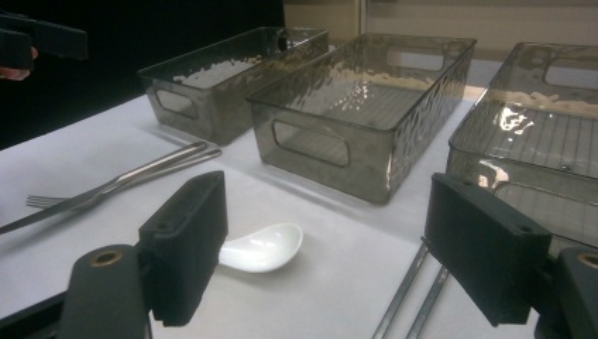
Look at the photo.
<question>What's the camera depth reading for the spoon located at <255, 253>?
(A) 3.8 in (B) 5.9 in (C) 9.1 in (D) 2.4 in</question>
<answer>C</answer>
